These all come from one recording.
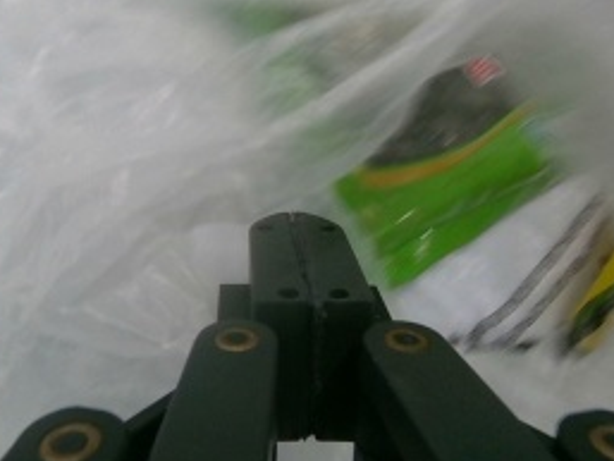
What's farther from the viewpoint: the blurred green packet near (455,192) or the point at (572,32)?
the point at (572,32)

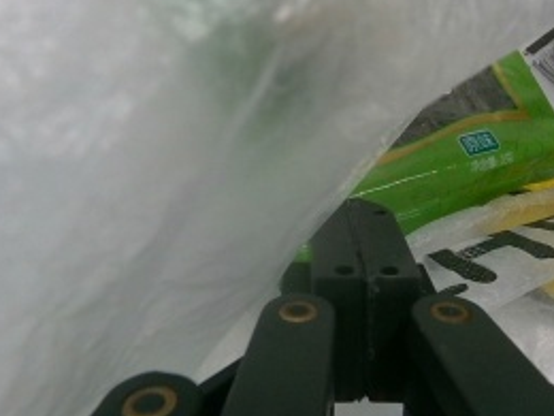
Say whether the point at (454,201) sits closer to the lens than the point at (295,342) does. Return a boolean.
false

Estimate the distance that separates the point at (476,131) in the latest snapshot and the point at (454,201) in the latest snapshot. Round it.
about 1 inch

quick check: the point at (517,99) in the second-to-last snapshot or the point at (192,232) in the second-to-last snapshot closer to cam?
the point at (192,232) in the second-to-last snapshot

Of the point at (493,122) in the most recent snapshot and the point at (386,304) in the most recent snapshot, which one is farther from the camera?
the point at (493,122) in the most recent snapshot

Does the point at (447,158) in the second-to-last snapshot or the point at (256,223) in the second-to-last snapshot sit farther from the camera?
the point at (447,158) in the second-to-last snapshot

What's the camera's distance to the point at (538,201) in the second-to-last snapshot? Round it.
about 6 inches

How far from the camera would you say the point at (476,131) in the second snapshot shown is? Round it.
about 5 inches

